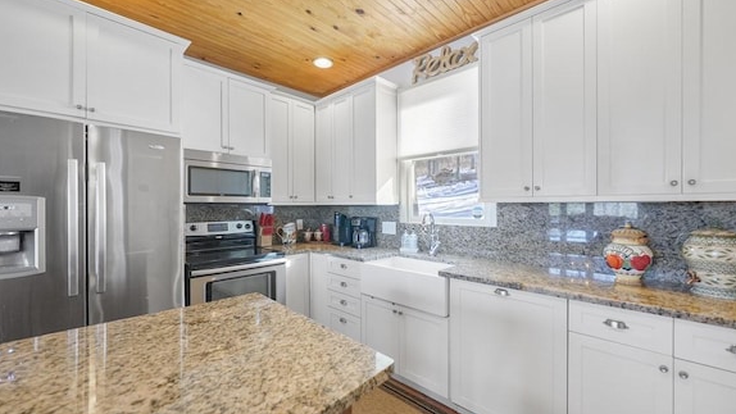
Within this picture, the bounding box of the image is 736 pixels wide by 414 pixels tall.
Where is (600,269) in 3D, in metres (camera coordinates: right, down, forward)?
(1.37, 0.37, 1.86)

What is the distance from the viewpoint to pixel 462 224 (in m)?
2.51

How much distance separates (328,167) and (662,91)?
2.53 meters

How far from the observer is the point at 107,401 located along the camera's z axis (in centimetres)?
64

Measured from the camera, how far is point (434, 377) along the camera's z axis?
206 cm

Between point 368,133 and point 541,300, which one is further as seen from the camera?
point 368,133

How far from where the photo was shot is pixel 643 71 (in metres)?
1.54

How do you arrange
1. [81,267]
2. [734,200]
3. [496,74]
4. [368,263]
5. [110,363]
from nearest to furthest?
[110,363] < [734,200] < [81,267] < [496,74] < [368,263]

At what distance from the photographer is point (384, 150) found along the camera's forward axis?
284 cm

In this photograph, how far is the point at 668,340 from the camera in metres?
1.29

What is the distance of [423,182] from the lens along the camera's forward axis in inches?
112

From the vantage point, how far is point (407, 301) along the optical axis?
2.17 meters

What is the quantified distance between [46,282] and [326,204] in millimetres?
2159

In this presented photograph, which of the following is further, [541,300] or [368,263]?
[368,263]

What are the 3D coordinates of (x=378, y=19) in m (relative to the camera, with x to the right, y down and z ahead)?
(0.08, -1.38, 2.29)

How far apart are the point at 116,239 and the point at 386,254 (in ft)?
5.98

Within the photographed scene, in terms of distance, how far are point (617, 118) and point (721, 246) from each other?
72 centimetres

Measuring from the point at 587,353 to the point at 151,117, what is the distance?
280cm

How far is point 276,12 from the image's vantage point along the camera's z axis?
2193 mm

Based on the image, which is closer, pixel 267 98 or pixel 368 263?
pixel 368 263

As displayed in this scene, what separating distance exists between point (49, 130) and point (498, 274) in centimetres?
258

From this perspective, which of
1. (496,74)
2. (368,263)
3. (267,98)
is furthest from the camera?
(267,98)

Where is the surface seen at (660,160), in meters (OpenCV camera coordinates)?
(1.40, -0.22, 1.50)
